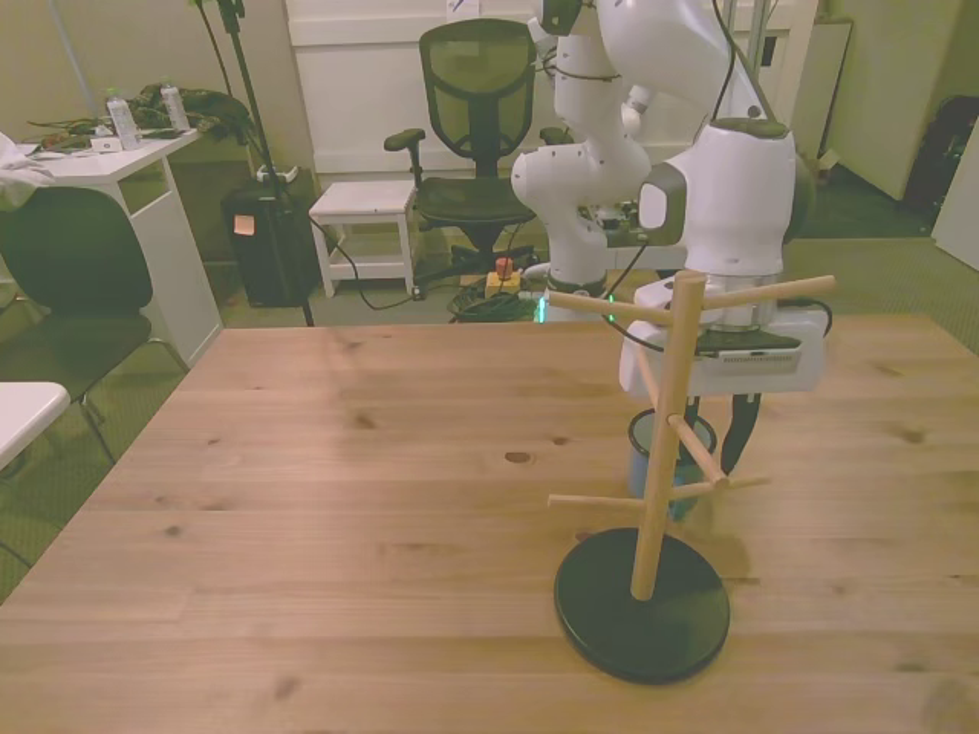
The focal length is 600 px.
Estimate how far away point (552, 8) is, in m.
0.781
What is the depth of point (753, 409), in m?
0.608
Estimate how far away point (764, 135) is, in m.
0.500
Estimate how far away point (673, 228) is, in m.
0.580
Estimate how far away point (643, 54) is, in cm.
66.9
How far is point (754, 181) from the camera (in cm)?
50.5
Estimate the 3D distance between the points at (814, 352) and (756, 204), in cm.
17.0
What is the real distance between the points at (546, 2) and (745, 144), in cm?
42.6
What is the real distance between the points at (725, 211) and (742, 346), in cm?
13.6
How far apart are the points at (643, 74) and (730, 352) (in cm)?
34.5
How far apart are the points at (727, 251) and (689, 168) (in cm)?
9.4
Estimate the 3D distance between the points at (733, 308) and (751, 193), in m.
0.100
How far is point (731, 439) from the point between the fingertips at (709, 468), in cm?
4.2
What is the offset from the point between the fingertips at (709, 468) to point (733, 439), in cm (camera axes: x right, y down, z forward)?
1.7, -3.4, -2.2
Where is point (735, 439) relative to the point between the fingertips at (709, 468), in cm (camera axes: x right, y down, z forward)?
1.9, -3.4, -2.2
